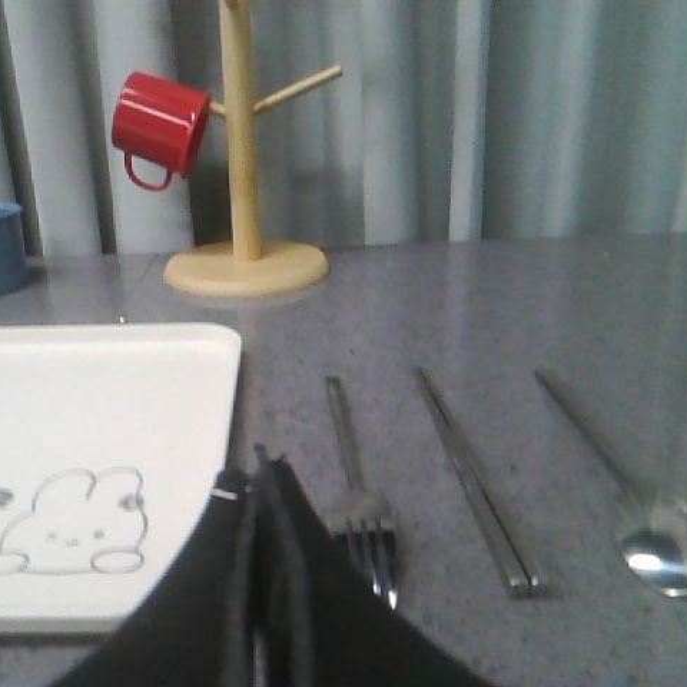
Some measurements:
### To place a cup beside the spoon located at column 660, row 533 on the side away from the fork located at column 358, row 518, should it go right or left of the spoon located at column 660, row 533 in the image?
right

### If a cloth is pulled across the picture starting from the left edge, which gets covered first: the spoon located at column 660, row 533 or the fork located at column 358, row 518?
the fork

